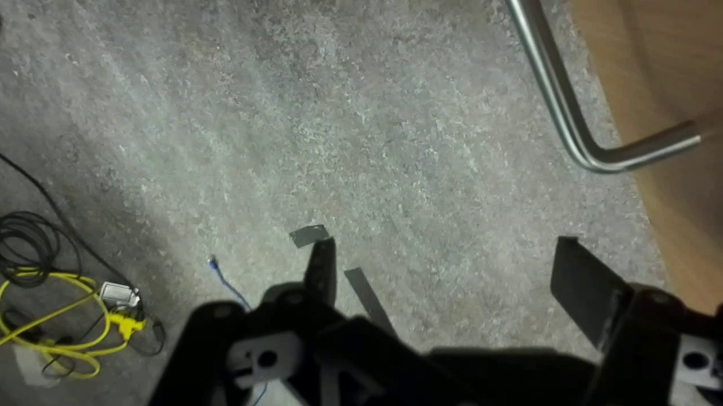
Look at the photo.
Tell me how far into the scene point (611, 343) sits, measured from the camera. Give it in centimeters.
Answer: 9 centimeters.
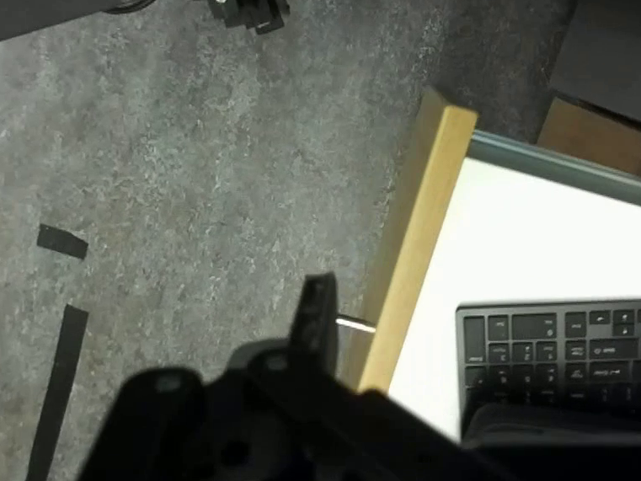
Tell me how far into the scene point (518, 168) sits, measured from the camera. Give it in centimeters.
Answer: 36 centimeters.
